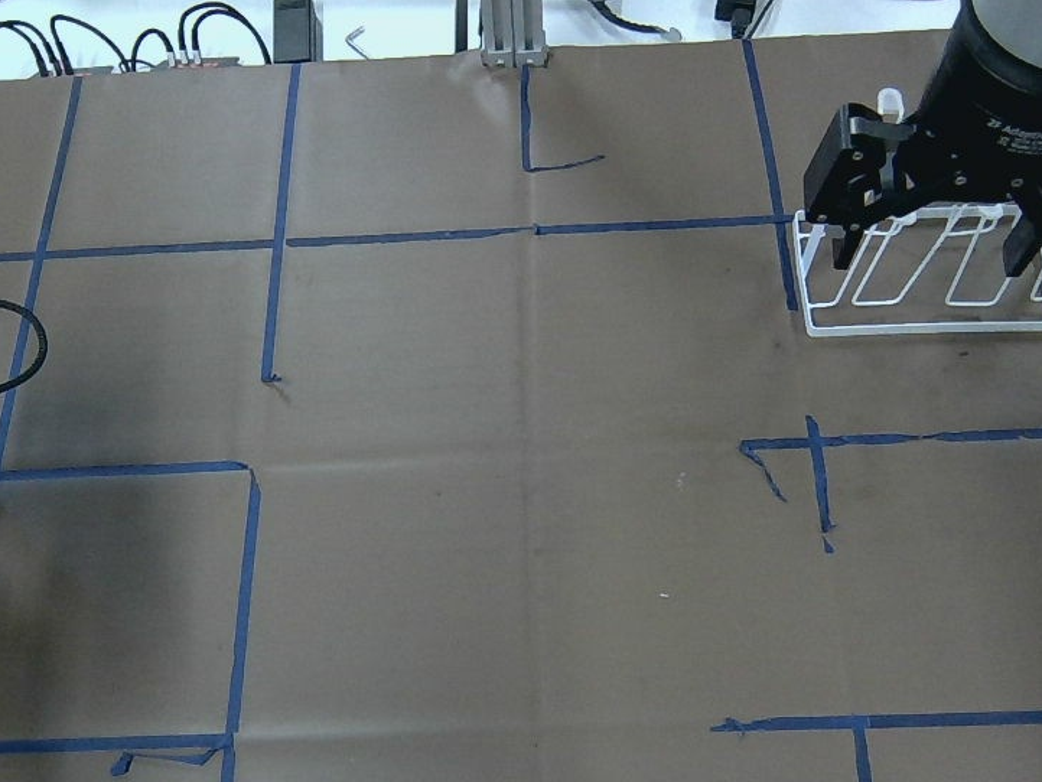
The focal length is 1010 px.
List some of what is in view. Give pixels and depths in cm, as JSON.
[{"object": "white wire cup rack", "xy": [933, 271], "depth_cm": 93.7}, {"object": "aluminium frame post", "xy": [511, 32], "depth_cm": 102.9}]
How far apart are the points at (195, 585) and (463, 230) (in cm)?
42.1
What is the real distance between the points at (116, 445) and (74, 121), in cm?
40.8
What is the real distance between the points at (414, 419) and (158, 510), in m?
0.238
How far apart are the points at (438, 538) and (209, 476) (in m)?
0.216
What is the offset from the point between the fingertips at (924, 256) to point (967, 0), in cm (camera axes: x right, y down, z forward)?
-4.7, -6.9, -15.6
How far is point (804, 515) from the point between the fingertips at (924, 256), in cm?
32.8
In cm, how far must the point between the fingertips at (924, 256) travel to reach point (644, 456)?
35.2
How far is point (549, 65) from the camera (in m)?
1.056
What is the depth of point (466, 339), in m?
0.939
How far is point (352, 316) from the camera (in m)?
0.954
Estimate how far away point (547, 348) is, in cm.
92.8
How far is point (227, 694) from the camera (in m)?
0.809
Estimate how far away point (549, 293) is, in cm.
94.8
